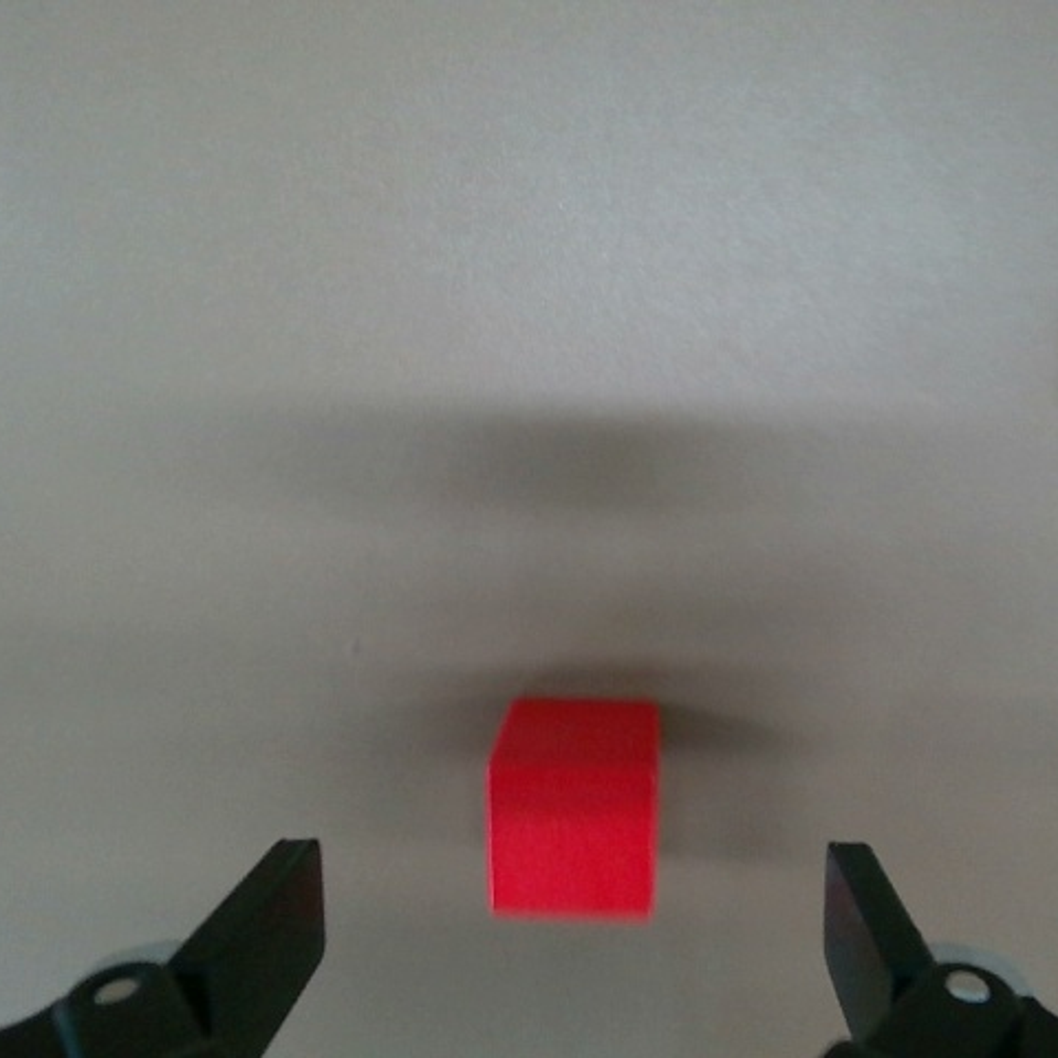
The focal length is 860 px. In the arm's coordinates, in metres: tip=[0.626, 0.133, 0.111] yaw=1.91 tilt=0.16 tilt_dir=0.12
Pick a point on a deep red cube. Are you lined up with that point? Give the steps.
Deep red cube: pixel (571, 772)
Spot straight below the gripper: (612, 636)
Gap right in the picture ≈ -0.010 m
Gap up in the picture ≈ -0.024 m
Picture right, in the arm's axes = (cos(yaw), sin(yaw)) = (cos(1.91), sin(1.91)) = (-0.333, 0.943)
Picture up, in the arm's axes = (-sin(yaw), cos(yaw)) = (-0.943, -0.333)
Move = gap right * picture right + gap up * picture up = -0.010 * (-0.333, 0.943) + (-0.024) * (-0.943, -0.333) = (0.026, -0.001) m
Goal = tip + move = (0.626, 0.133) + (0.026, -0.001) = (0.652, 0.132) m
Length of the move = sqrt(0.026^2 + (-0.001)^2) = 0.026 m
Lined up (within 0.02 m)? 0.026 >= 0.02, so no
